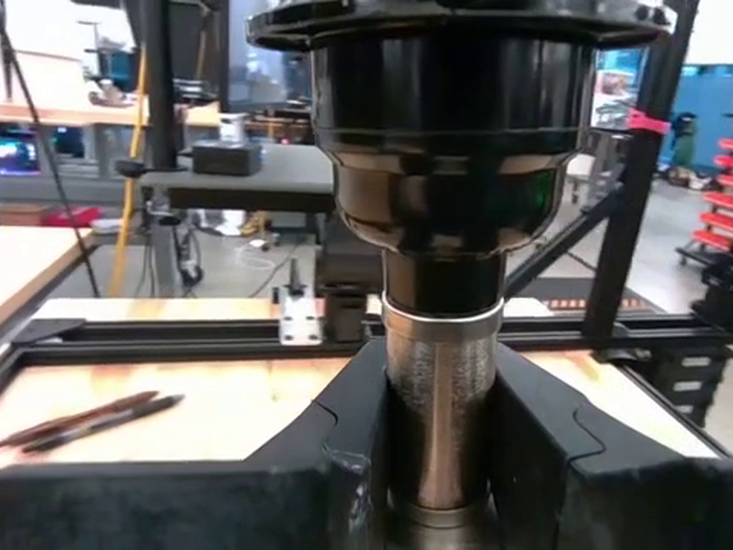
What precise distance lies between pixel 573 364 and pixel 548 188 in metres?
0.532

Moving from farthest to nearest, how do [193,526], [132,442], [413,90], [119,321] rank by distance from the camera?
1. [119,321]
2. [132,442]
3. [413,90]
4. [193,526]

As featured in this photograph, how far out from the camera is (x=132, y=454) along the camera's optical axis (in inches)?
14.36

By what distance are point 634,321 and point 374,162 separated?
69.5cm

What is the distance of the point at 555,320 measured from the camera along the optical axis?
0.606 meters

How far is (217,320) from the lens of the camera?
0.532m

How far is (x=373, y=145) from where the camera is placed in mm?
65

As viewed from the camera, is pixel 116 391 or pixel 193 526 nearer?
pixel 193 526

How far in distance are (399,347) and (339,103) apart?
0.037 metres

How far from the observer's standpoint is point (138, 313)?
541mm

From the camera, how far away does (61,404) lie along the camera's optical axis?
400mm

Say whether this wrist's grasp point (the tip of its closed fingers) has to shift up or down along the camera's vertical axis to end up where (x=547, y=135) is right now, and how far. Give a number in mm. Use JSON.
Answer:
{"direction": "up", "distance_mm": 38}

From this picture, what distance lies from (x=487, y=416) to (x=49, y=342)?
49.2 centimetres

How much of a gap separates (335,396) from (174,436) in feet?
1.160

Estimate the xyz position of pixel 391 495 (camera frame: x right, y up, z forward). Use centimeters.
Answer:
(0.4, -3.8, 8.5)

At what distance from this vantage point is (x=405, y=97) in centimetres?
6.1

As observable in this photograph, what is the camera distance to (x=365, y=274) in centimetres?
52.1

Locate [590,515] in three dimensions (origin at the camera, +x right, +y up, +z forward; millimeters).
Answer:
(26, -28, 56)

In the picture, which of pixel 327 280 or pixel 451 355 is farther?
pixel 327 280

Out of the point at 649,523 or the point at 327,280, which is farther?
the point at 327,280

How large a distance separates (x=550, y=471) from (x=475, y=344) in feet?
0.068

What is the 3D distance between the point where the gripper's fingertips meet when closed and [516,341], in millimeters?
484

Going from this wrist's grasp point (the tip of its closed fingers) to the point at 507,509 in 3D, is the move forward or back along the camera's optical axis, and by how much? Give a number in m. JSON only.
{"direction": "back", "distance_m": 0.026}

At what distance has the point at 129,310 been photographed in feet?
1.779

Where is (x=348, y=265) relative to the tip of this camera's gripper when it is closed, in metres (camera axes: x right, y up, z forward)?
(-0.033, 0.031, 0.415)

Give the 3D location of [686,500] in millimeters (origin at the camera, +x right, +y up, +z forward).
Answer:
(27, -19, 40)

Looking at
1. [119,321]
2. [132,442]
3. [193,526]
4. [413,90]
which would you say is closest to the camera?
[193,526]
